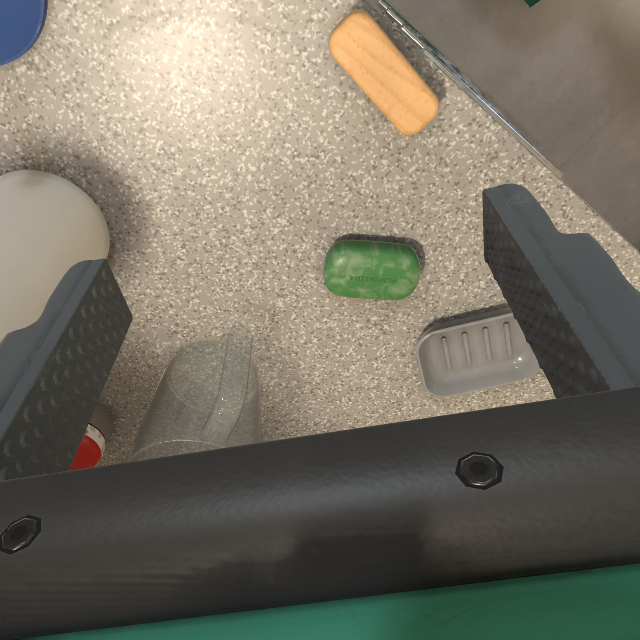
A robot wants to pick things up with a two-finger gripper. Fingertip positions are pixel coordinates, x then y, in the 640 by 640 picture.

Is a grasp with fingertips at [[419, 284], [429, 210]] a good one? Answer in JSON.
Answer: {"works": false, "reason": "slips"}

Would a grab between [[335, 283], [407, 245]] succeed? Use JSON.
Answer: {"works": false, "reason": "too_narrow"}

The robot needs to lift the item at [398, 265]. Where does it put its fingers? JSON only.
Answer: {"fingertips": [[364, 300], [375, 227]]}

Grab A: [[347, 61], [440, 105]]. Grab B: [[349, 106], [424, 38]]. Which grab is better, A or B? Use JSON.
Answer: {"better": "B", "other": "finger_hits_object"}

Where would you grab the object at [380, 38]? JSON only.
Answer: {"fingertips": [[353, 97], [411, 38]]}

